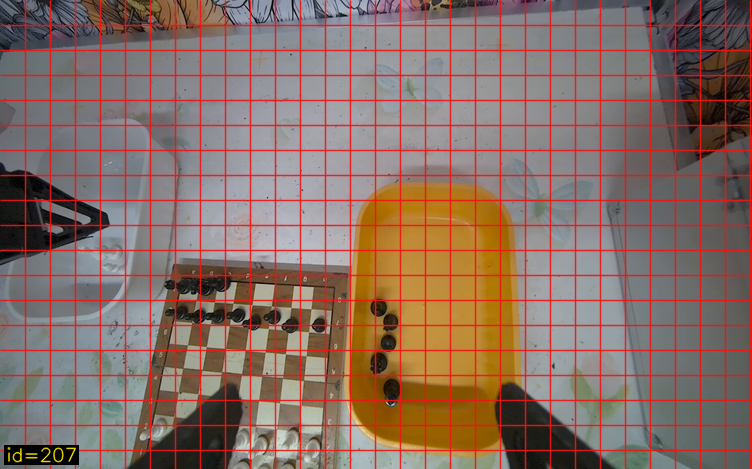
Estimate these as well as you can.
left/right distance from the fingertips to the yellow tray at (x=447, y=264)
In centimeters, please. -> right 10.2 centimeters
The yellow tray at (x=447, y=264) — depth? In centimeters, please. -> approximately 32.8 centimeters
